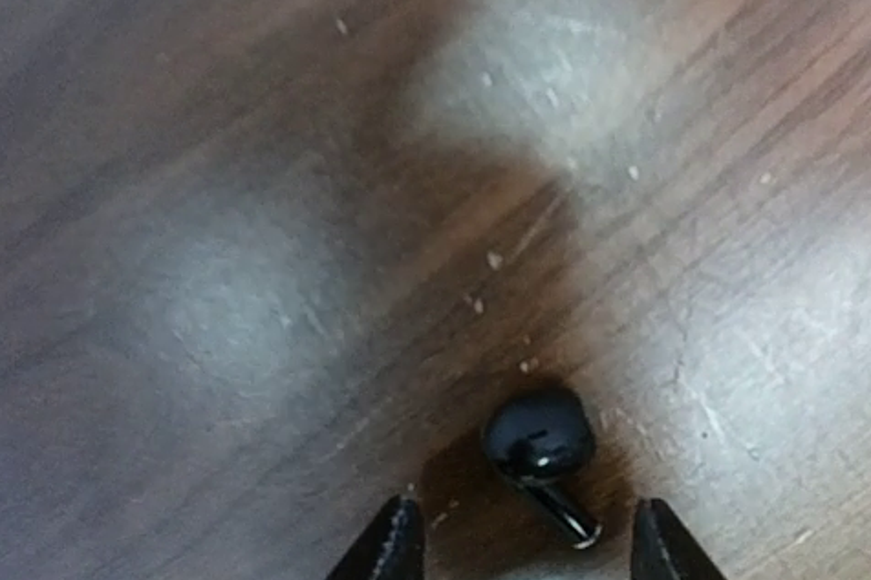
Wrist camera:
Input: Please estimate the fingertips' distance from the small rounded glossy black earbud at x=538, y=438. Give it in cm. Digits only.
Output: 1.8
